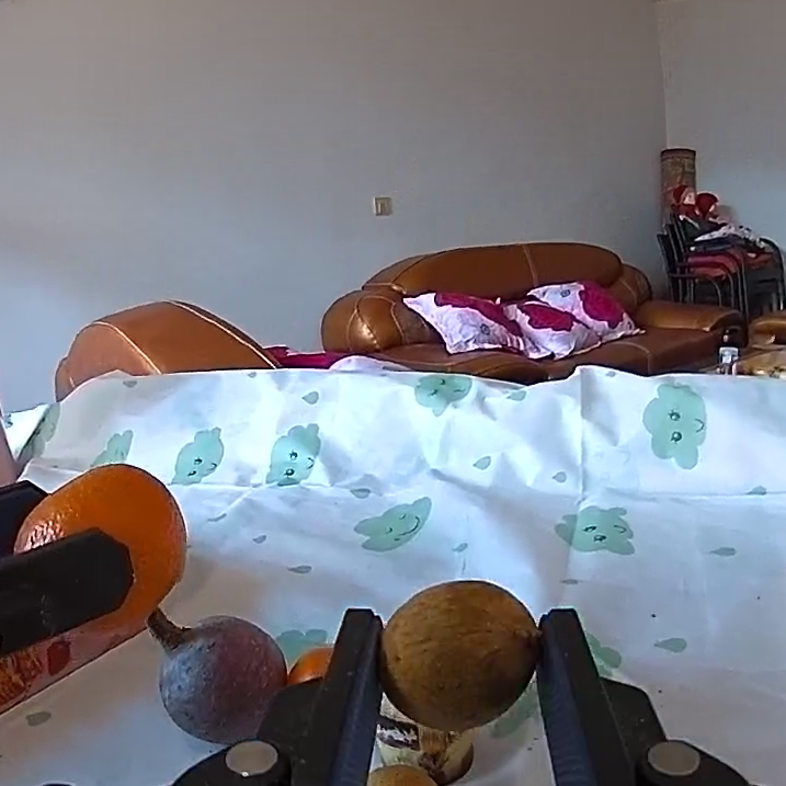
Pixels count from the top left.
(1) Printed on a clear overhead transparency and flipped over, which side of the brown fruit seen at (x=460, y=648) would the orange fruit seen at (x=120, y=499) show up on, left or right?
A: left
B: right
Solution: B
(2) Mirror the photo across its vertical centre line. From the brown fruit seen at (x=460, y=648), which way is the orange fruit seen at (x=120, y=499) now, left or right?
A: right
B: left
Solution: A
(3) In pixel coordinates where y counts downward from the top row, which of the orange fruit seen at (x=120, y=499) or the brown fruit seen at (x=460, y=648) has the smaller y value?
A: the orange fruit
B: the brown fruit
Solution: A
